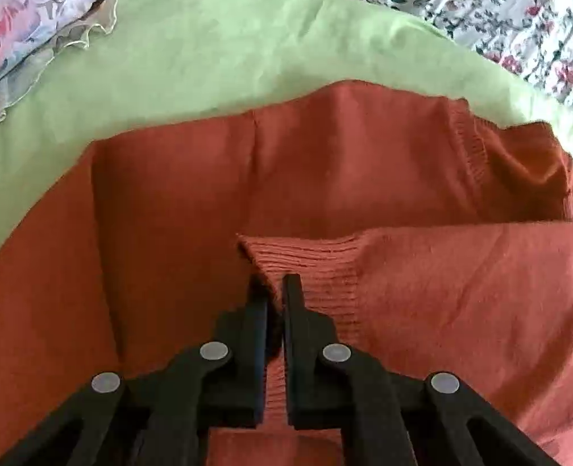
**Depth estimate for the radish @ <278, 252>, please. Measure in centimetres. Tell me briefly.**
I don't see the radish anywhere in the frame.

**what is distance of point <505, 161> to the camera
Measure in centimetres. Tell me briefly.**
Point <505, 161> has a depth from the camera of 23.3cm.

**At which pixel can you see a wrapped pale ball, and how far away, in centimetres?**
I can't see the wrapped pale ball here.

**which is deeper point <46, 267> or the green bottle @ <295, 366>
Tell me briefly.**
I can't find the green bottle in this picture.

